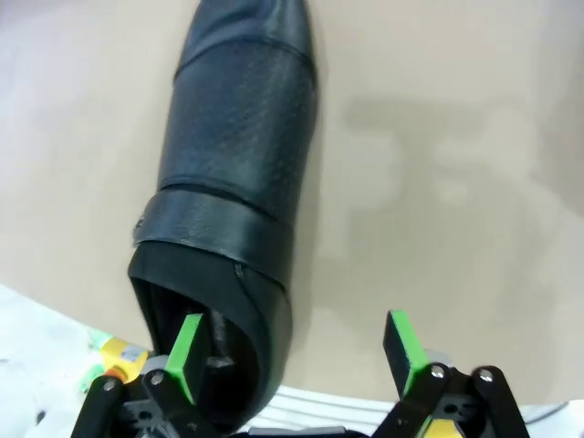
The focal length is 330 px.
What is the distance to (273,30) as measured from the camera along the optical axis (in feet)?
0.47

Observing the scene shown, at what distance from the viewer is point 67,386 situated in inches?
15.97

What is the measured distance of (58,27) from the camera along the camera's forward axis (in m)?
0.21

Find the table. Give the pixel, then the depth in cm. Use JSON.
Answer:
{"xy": [437, 182], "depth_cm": 18.4}

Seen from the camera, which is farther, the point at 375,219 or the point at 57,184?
the point at 57,184

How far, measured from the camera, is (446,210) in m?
0.19

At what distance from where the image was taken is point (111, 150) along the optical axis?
0.23 meters

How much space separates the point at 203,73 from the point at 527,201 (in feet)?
0.67

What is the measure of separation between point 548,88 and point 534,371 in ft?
0.71

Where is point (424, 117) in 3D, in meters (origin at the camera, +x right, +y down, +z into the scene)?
(0.077, -0.062, 0.174)

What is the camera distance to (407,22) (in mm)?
160

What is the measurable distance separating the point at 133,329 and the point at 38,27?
1.020 feet

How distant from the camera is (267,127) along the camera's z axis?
144 millimetres

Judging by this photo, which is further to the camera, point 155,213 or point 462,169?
point 462,169

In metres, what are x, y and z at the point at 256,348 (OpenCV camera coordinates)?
(-0.015, 0.053, 0.138)

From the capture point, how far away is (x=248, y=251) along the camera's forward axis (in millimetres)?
134

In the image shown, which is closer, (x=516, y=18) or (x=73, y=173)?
(x=516, y=18)

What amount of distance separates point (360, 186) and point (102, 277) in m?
0.23

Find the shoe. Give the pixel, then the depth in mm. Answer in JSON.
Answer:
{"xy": [242, 164], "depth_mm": 139}
